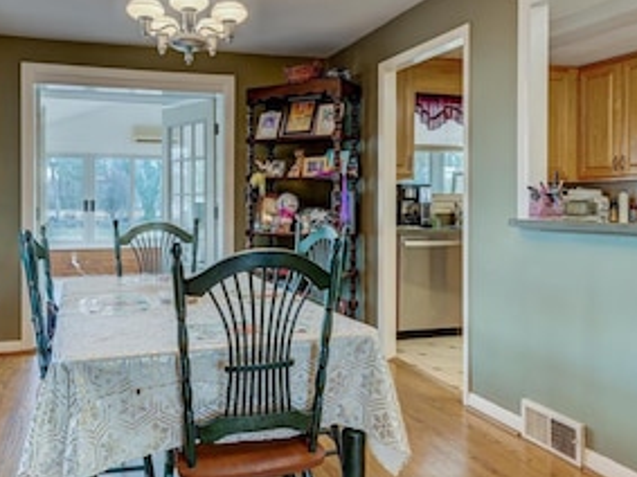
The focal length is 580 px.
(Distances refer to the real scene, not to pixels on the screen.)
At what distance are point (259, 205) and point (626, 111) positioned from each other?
298cm

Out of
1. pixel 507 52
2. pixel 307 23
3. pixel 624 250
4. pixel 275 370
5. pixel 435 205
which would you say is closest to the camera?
pixel 275 370

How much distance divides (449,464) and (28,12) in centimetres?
375

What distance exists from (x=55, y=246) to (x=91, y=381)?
670 centimetres

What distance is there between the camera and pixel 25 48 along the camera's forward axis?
4304mm

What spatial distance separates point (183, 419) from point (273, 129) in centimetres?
331

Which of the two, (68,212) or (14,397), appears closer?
(14,397)

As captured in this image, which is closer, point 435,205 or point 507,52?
point 507,52

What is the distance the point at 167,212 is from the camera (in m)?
5.76

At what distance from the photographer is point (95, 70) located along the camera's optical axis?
445cm

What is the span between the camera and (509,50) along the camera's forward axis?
123 inches

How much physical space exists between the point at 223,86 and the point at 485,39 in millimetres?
2359

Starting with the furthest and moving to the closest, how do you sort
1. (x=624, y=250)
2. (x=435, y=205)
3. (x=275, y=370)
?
(x=435, y=205), (x=624, y=250), (x=275, y=370)

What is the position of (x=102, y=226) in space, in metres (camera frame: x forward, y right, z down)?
(7.79, -3.03, -0.18)

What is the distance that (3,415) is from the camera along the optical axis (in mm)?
3089

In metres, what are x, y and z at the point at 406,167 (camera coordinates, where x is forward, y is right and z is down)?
(4.97, 0.69, -0.60)

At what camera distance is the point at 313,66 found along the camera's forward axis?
4592 millimetres

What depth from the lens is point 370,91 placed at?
452 cm

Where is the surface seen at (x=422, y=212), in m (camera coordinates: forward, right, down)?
(5.43, 0.89, -0.25)

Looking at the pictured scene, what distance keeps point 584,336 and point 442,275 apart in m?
2.37

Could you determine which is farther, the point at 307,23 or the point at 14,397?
the point at 307,23

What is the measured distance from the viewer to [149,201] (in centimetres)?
825

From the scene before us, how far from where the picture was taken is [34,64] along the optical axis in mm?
4317
